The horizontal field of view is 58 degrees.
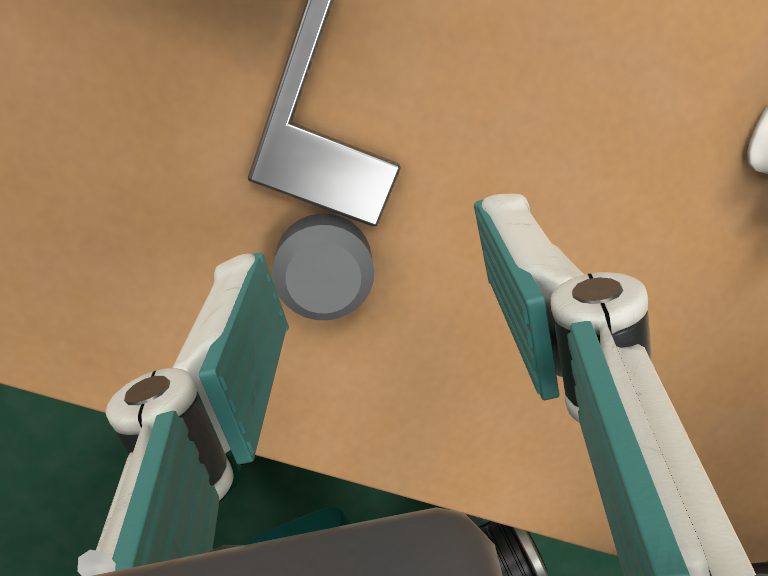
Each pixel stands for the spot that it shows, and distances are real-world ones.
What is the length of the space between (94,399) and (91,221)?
0.292 ft

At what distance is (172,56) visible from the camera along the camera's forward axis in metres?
0.278

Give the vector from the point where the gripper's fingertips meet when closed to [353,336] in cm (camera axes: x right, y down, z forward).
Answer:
(-1.3, 2.1, 15.7)

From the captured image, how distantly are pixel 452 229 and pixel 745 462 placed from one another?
0.215m

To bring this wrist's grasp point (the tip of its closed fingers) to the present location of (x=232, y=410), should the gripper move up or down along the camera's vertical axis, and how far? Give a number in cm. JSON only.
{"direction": "down", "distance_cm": 2.3}

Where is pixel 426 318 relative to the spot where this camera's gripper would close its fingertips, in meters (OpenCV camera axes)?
(0.022, 0.012, 0.157)

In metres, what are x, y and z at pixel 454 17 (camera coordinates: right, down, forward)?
(0.029, -0.110, 0.281)

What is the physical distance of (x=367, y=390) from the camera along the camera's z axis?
1.120ft

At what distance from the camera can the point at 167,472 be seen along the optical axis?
113 millimetres

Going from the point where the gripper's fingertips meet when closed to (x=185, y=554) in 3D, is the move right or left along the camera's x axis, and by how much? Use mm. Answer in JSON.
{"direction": "left", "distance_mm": 31}

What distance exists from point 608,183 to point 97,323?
0.242 m

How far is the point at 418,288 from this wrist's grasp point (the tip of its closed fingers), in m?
0.152

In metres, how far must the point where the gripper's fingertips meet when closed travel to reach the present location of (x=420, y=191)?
0.142

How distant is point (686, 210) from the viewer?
32.0 cm

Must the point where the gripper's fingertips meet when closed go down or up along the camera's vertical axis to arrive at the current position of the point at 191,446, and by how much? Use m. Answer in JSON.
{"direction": "down", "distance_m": 0.027}

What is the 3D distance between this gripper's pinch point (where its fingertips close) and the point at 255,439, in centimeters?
4.7

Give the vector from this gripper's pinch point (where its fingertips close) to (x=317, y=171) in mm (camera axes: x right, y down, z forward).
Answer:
(-27, -52, 121)

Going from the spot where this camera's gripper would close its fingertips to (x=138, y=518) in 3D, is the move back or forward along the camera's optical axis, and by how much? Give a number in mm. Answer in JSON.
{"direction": "back", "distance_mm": 72}

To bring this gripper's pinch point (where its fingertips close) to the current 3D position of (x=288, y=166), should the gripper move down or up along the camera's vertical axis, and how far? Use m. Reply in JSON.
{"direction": "up", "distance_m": 0.053}

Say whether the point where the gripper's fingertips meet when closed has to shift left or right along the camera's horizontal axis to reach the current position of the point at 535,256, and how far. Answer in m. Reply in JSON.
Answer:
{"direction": "right", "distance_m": 0.033}
